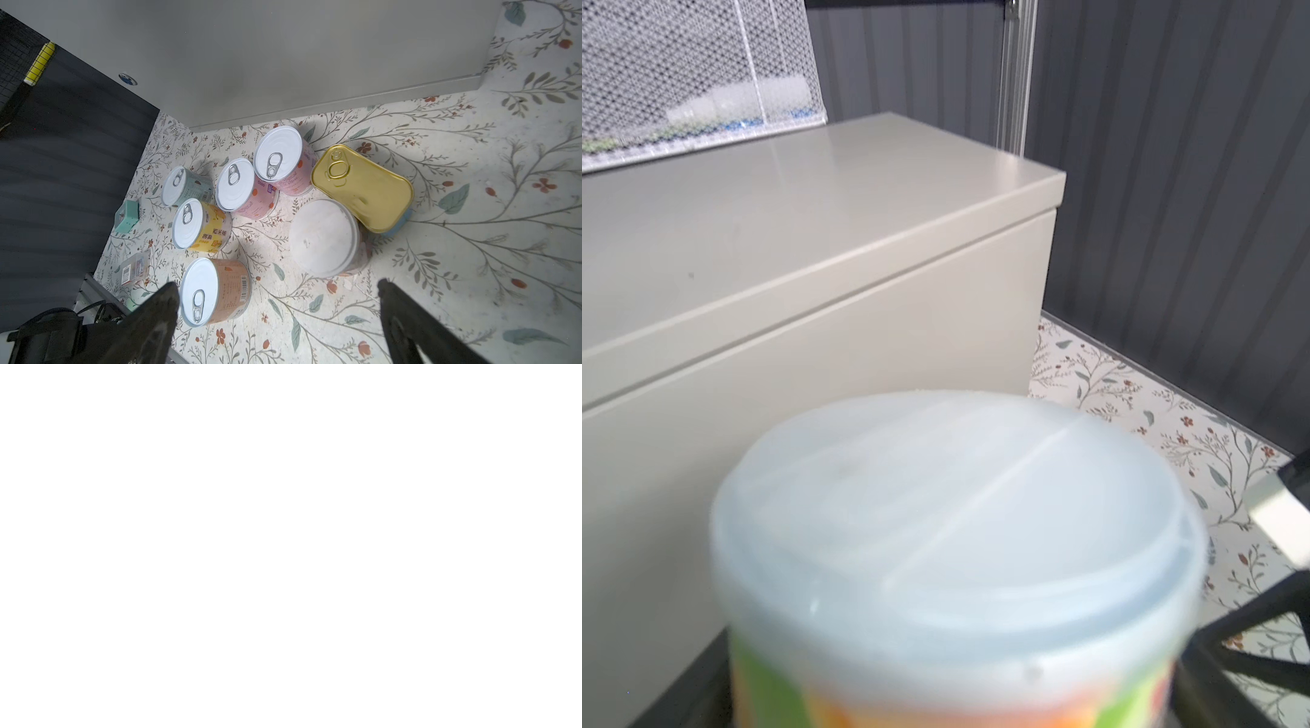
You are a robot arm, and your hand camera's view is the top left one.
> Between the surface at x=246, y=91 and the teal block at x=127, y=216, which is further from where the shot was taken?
The teal block at x=127, y=216 is the more distant one.
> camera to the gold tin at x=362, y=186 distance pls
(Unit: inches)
8.1 inches, roughly.
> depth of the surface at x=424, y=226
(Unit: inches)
Maybe 8.1 inches.
